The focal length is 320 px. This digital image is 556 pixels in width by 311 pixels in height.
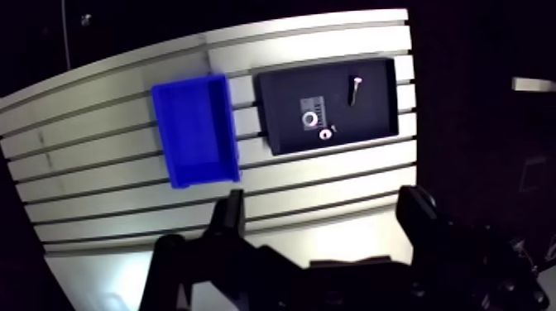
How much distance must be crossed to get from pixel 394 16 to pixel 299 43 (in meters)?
0.166

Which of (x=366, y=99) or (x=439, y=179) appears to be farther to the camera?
(x=439, y=179)

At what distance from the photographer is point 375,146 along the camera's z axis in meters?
0.523

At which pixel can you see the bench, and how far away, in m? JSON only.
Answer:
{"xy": [108, 207], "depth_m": 0.536}

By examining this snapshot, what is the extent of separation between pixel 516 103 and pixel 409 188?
6.723 feet

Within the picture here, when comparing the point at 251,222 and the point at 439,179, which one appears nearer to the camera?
the point at 251,222

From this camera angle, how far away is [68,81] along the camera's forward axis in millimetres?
456

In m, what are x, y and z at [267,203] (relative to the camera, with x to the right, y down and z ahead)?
(0.003, 0.078, 0.547)

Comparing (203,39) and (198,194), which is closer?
(203,39)

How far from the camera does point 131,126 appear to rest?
19.42 inches

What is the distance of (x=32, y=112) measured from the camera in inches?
18.39

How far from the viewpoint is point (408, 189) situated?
15.7 centimetres

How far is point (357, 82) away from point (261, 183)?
226 millimetres

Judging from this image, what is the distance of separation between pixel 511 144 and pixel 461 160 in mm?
458

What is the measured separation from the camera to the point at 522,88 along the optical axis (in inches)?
56.69

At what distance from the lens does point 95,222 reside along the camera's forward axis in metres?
0.546

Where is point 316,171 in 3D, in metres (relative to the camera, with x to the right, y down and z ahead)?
(0.085, 0.022, 0.531)

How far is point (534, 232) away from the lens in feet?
6.141
